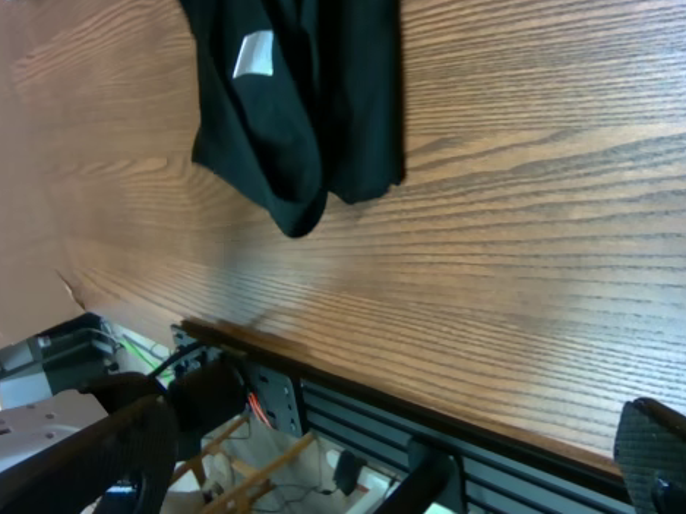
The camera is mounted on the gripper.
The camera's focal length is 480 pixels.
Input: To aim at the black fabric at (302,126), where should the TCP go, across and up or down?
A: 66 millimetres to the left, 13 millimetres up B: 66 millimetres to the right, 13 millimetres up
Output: A
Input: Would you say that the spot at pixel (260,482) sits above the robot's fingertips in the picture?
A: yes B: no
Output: B
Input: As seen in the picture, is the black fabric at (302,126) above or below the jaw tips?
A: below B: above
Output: B
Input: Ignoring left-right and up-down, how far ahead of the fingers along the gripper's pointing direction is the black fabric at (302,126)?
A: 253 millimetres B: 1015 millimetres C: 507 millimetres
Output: A
